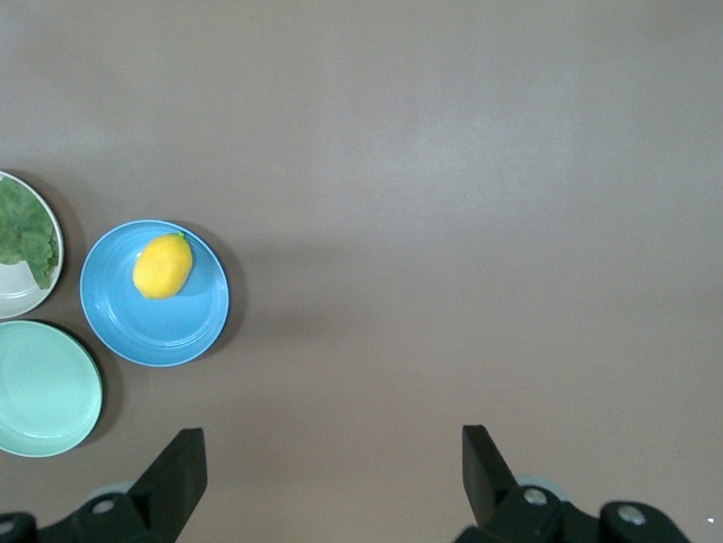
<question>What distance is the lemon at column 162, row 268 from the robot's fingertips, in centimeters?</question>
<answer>About 44.2 centimeters.</answer>
